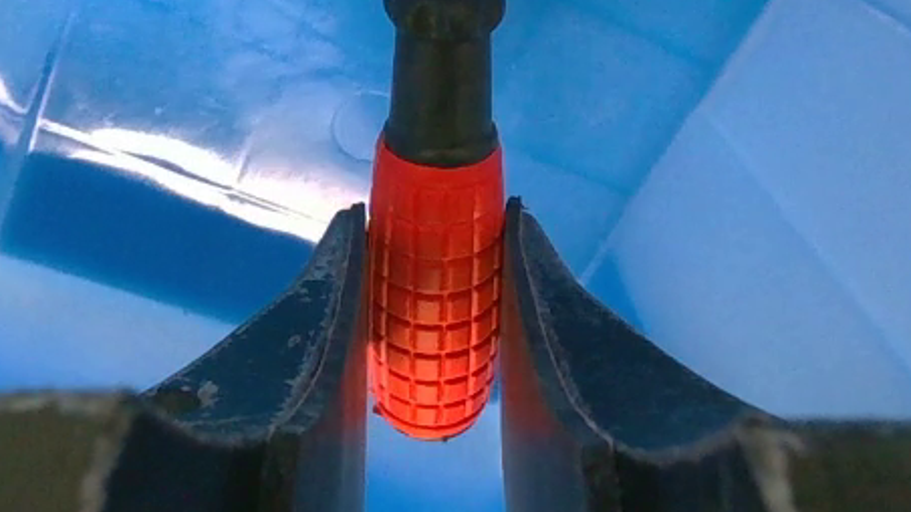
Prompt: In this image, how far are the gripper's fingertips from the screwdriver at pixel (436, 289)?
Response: Approximately 2.2cm.

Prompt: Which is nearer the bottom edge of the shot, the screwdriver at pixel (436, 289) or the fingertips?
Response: The screwdriver at pixel (436, 289).

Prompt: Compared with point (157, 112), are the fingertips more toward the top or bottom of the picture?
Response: Bottom.

